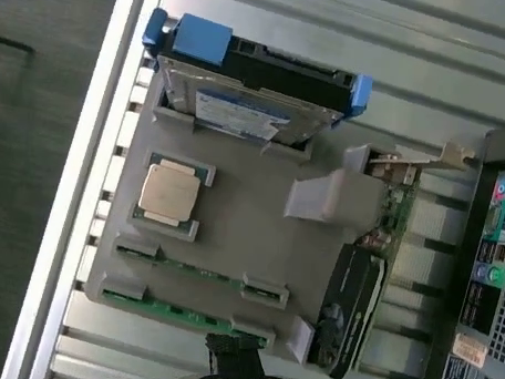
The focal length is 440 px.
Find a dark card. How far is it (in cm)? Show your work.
Position in the image: (350, 299)
Edges: (326, 374), (367, 250)
Span in pixels = sqrt((367 - 326)^2 + (374 - 250)^2) = 131 px
Real span ≈ 9.2 cm
Distance from the camera = focal length * real span / span in pixels = 440 * 9.2 / 131 = 30.9 cm
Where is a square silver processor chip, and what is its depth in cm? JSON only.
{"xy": [168, 192], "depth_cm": 35.3}
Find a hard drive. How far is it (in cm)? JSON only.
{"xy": [247, 101], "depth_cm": 24.9}
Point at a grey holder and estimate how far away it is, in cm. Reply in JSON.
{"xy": [247, 217], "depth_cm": 36.7}
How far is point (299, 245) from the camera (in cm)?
36.7
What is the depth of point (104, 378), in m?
0.37
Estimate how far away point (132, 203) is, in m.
0.36
